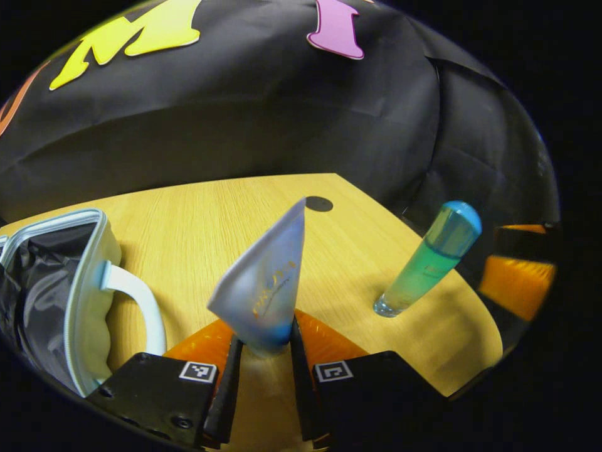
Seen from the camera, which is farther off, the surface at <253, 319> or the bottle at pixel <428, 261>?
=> The bottle at pixel <428, 261>
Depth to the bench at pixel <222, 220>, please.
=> 28 centimetres
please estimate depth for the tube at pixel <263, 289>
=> 8 centimetres
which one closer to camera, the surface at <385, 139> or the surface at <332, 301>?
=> The surface at <332, 301>
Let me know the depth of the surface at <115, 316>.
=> 11 centimetres
